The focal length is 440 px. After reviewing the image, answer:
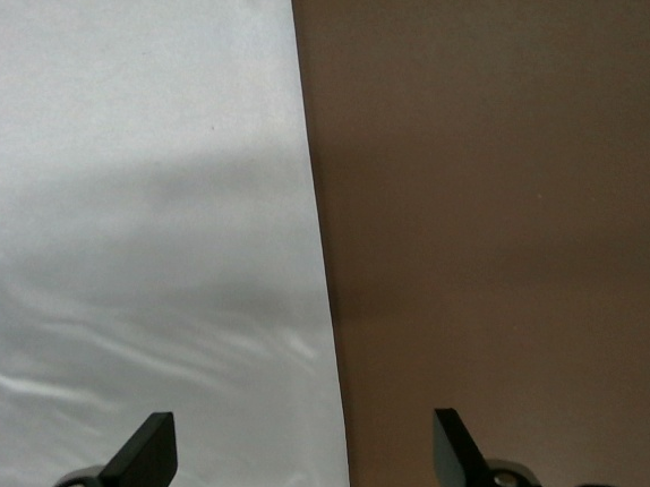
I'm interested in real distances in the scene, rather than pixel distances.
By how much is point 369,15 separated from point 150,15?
13.5 cm

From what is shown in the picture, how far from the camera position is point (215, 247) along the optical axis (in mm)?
315

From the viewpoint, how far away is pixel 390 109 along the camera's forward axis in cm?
27.9

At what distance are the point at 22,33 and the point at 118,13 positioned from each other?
0.216 feet

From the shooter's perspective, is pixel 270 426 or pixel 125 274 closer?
pixel 125 274

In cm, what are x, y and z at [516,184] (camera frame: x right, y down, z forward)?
(12.6, -3.9, 28.5)

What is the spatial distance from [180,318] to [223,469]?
0.474ft

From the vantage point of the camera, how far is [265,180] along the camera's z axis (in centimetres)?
29.9

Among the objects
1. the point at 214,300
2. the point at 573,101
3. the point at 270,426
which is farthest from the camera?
the point at 270,426

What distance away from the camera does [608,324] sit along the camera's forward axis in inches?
12.06

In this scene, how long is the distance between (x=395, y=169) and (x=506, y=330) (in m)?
0.144

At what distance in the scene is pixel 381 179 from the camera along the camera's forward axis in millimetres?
292

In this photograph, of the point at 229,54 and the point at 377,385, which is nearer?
the point at 229,54

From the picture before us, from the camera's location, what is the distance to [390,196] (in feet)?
0.968

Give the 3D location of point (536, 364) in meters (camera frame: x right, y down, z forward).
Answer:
(0.158, 0.090, 0.321)

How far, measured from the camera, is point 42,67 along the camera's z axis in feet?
0.951

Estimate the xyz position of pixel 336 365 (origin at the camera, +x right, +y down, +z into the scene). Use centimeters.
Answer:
(0.9, 9.4, 33.5)

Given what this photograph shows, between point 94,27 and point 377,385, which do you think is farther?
point 377,385

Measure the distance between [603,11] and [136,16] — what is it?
0.280 metres

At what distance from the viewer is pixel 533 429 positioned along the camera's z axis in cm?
33.7

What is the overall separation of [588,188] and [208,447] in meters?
0.353

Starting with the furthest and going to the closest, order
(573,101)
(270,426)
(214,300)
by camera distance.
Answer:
(270,426) → (214,300) → (573,101)

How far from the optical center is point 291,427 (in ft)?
1.161
